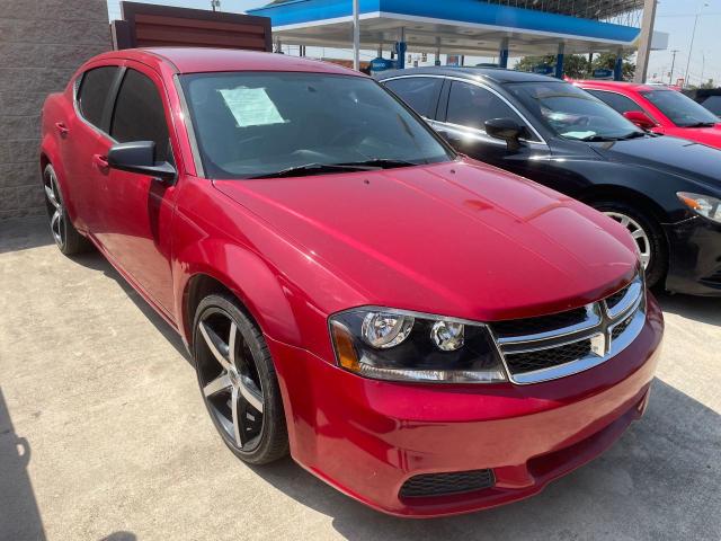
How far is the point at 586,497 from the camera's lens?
87.2 inches

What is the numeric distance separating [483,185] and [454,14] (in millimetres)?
22372

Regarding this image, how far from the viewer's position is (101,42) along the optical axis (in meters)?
6.21

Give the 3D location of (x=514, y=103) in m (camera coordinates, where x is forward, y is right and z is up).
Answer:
(4.75, 1.28, 1.40)

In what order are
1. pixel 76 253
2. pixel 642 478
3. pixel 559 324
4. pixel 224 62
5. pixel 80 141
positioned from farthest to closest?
pixel 76 253, pixel 80 141, pixel 224 62, pixel 642 478, pixel 559 324

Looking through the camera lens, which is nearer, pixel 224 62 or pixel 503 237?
pixel 503 237

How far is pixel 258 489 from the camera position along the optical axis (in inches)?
88.4

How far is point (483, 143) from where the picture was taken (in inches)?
191

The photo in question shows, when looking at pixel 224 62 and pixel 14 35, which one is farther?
pixel 14 35

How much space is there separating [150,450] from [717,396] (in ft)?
9.17

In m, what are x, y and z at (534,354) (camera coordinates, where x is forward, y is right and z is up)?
(1.83, 0.56, -0.27)

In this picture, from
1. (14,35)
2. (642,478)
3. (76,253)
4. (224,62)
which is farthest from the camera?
(14,35)

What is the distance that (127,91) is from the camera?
3295mm

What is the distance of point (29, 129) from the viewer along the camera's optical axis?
5.89 m

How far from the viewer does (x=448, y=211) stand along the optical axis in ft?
7.76

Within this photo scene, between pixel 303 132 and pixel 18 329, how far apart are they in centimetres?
223

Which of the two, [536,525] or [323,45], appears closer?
[536,525]

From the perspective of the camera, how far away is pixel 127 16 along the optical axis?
6781 millimetres

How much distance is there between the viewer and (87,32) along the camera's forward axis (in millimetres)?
6066

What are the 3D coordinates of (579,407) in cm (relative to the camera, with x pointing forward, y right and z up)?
(182, 70, -44)

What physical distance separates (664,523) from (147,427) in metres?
2.17

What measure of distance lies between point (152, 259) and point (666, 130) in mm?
6242

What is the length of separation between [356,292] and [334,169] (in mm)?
1042
